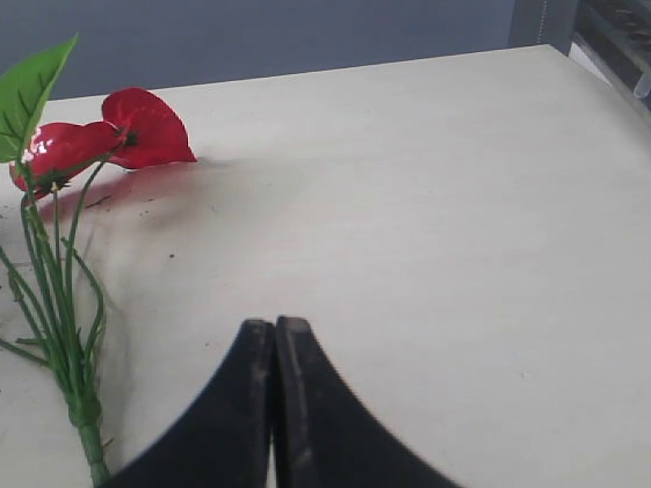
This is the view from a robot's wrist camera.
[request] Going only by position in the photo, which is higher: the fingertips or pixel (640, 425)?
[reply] the fingertips
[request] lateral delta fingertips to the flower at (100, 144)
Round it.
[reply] left 5 inches
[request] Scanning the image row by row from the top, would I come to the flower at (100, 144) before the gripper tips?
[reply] yes
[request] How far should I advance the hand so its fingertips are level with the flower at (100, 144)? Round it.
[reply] 13 inches
